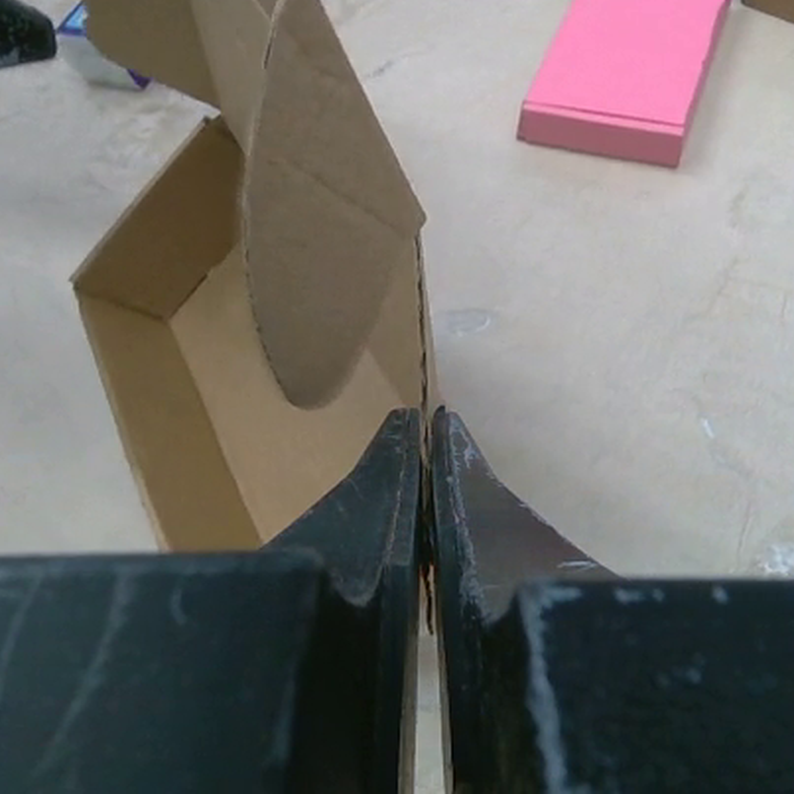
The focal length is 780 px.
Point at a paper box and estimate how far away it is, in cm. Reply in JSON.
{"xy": [621, 75], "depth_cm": 38.9}
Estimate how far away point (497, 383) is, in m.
0.338
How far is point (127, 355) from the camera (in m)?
0.306
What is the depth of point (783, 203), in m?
0.362
